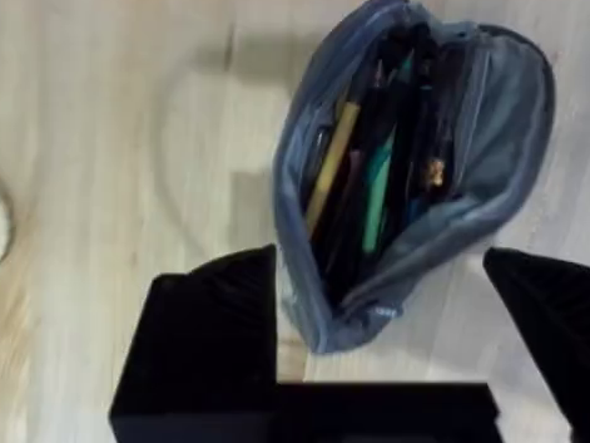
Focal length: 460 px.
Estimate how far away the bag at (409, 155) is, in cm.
27.8
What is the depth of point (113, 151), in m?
0.338
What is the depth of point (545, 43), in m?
0.292
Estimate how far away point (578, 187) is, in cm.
30.9
